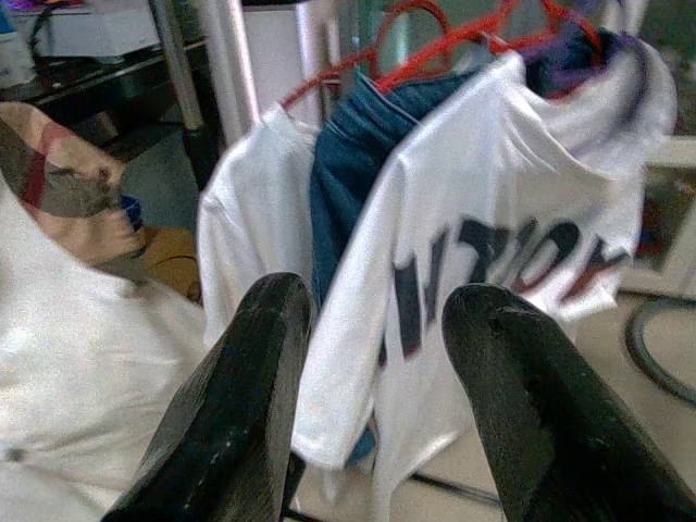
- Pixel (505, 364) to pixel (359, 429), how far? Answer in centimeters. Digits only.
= 28
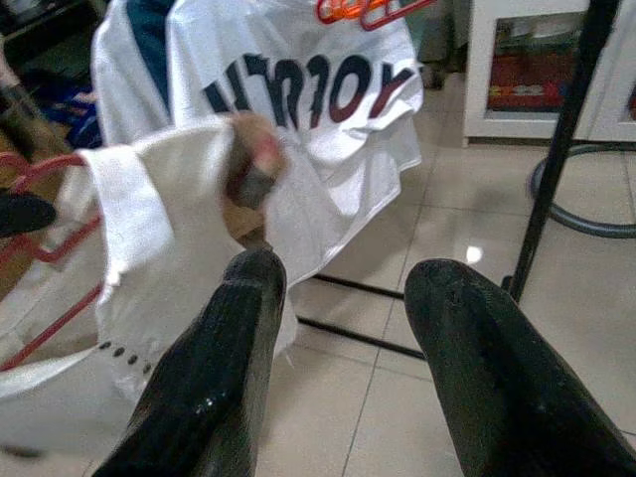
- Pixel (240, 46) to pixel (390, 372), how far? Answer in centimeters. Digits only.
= 69
